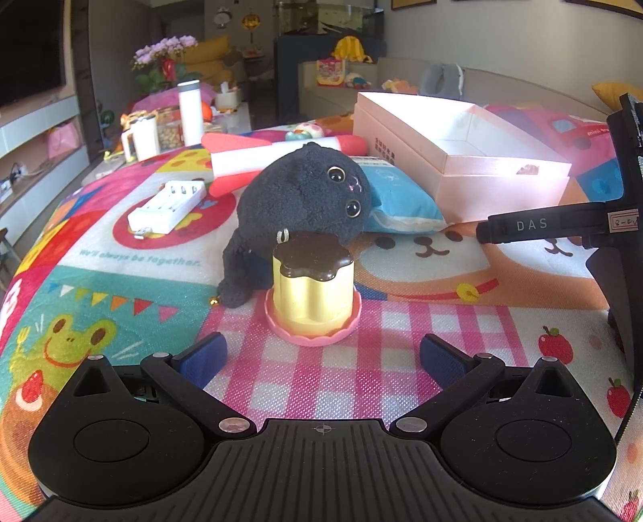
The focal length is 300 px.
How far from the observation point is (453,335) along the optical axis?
15.7cm

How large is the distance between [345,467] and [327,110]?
1.763 m

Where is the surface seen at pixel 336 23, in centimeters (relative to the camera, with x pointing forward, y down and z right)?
(217.3, -229.8, 14.0)

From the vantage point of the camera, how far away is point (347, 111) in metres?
1.266

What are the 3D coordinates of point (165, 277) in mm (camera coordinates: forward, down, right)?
(195, 9, -112)

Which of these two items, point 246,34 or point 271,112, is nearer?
point 271,112

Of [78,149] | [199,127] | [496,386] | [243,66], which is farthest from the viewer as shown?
[243,66]

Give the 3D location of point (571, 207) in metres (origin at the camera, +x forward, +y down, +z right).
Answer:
(0.130, -0.034, 0.148)

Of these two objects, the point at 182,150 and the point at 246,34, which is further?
the point at 246,34

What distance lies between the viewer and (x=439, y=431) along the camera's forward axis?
5.8 cm

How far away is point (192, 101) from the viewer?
685mm

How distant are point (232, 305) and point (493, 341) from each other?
157 mm

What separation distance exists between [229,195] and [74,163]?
2698 mm

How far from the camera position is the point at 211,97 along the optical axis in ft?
3.797

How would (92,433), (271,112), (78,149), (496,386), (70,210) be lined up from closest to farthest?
(92,433)
(496,386)
(70,210)
(78,149)
(271,112)

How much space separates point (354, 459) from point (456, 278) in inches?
6.90

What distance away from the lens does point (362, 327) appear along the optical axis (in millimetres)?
164

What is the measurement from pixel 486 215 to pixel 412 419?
0.242m

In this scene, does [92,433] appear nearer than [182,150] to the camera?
Yes

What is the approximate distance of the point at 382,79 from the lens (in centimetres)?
201.6

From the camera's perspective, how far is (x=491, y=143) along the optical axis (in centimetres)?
35.0

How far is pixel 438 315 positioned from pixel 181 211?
230 millimetres

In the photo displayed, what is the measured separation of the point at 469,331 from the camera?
0.520 feet
